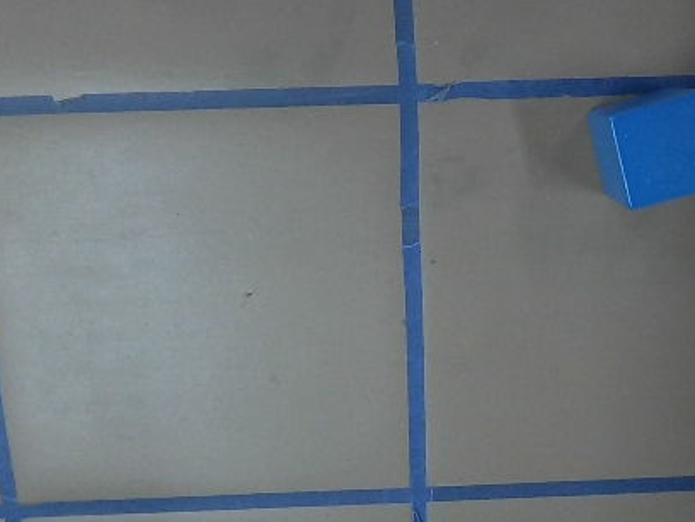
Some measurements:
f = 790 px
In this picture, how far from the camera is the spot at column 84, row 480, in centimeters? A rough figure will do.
49
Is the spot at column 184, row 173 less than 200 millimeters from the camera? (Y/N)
N
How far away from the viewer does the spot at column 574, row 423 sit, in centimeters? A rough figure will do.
47
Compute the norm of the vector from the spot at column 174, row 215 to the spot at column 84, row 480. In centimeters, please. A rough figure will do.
17
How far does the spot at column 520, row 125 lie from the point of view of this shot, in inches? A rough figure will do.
17
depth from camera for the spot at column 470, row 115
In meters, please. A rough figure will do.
0.43
